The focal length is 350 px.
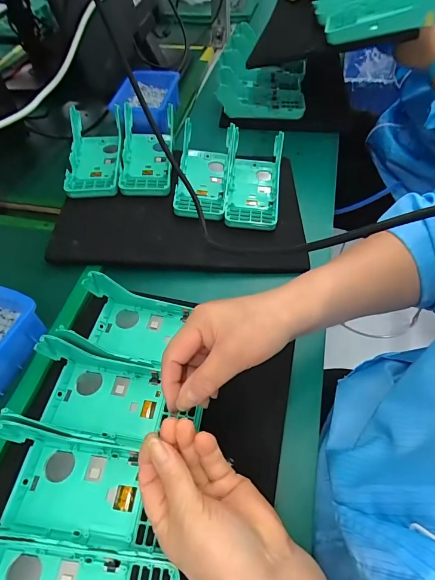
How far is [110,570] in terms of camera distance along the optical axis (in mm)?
273

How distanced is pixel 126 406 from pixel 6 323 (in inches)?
6.39

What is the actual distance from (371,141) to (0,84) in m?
0.752

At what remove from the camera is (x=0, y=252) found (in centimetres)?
50.4

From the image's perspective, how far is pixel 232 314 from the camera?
25.9 centimetres

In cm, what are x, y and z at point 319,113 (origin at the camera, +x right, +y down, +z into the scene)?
(24.1, -41.7, 81.8)

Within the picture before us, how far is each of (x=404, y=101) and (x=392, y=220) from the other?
693 millimetres

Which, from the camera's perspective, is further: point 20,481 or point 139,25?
point 139,25

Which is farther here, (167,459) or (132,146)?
(132,146)

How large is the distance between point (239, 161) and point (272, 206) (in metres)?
0.115

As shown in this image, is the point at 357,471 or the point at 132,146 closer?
the point at 357,471

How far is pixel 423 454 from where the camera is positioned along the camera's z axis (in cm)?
21.9

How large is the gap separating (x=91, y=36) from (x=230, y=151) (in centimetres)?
29.6

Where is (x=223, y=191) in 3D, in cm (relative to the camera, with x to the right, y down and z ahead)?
(0.9, -15.0, 52.6)

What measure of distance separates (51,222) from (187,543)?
0.438 metres

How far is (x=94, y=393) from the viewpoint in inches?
14.00

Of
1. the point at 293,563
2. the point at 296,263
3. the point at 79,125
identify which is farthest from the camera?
the point at 79,125

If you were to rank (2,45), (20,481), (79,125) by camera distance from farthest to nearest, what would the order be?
(2,45)
(79,125)
(20,481)

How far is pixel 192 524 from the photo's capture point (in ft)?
0.719

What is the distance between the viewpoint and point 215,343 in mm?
252

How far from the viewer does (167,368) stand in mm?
263

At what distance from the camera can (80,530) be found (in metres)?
0.286

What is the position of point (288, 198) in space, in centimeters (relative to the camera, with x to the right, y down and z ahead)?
(10.7, -13.7, 51.7)
